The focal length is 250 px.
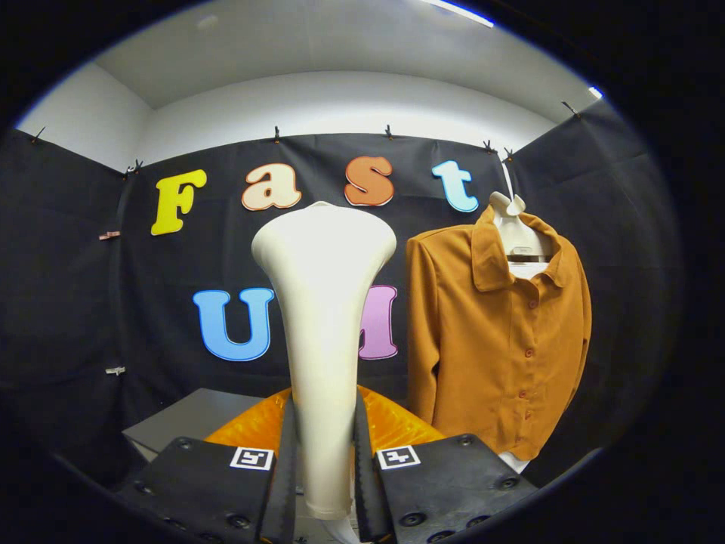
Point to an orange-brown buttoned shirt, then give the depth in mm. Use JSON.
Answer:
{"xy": [498, 340], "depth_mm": 355}

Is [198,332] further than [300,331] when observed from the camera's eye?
Yes

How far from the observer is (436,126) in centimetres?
108.6

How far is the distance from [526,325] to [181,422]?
0.716 metres

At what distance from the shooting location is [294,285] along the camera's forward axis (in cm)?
11.6

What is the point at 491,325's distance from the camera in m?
0.359

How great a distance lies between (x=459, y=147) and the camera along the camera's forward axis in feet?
3.437

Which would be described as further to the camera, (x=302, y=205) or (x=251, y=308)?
(x=302, y=205)

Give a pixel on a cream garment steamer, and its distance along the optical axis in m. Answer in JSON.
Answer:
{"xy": [322, 332], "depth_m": 0.111}

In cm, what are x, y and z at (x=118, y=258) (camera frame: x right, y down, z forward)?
(-111.7, -9.1, 72.0)

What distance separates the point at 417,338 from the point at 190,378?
3.179 ft

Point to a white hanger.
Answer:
(515, 227)

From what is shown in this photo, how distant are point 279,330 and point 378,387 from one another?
1.449ft

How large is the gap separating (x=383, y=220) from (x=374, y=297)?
1.104 ft

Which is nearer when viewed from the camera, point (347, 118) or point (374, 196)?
point (374, 196)

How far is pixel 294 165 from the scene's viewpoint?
0.927 metres

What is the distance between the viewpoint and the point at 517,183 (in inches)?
39.36

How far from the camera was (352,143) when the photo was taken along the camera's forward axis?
3.202 ft

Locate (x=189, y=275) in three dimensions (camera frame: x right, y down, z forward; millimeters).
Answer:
(-677, 9, 807)

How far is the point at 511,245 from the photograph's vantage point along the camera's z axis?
387 millimetres
